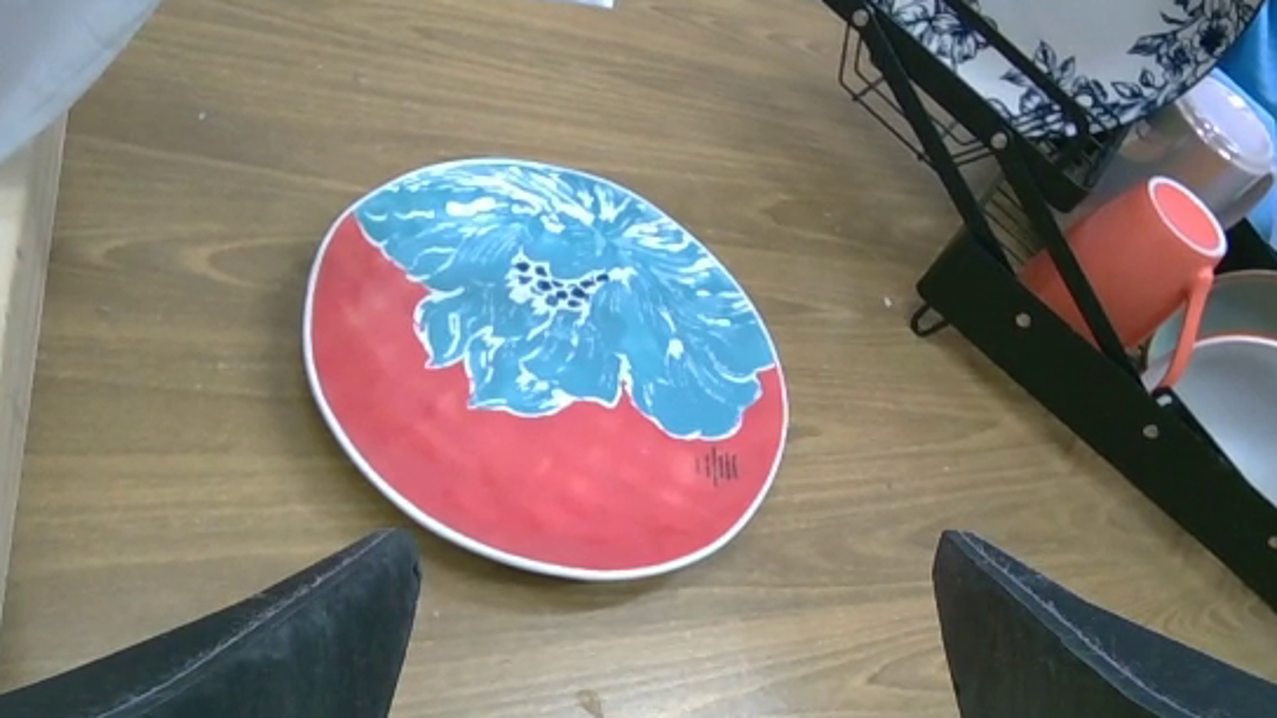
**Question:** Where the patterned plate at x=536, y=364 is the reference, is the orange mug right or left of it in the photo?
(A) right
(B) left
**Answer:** A

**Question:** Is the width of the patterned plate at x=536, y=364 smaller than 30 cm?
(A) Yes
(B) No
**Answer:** A

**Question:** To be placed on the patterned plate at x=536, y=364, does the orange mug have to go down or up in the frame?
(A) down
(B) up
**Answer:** A

